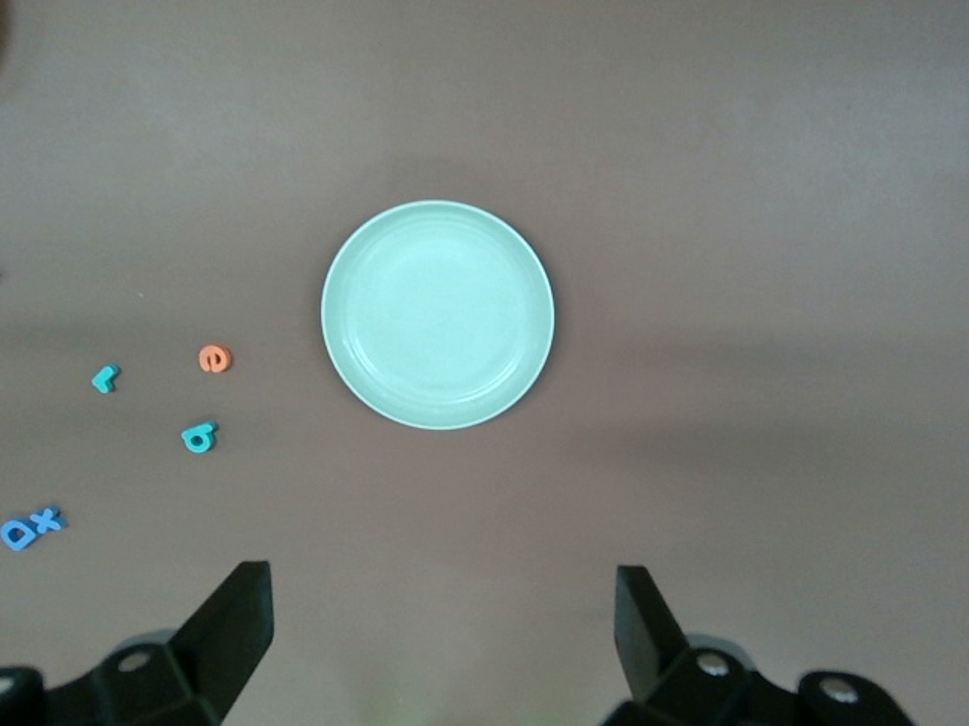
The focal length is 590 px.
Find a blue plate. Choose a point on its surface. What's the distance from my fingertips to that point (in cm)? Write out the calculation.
Where the fingertips would meet: at (449, 578), depth ≈ 16.4 cm
Blue plate: at (439, 313), depth ≈ 51.8 cm
Forward = object depth - fingertip depth = 51.8 - 16.4 = 35.4 cm
Right of the fingertips ≈ -3.2 cm
Down from the fingertips ≈ -10.5 cm
Straight-line distance = √(forward² + right² + down²) = √(35.4² + (-3.2)² + (-10.5)²) = 37.1 cm
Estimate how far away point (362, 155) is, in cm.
49.1
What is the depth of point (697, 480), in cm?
55.6
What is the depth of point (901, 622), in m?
0.59
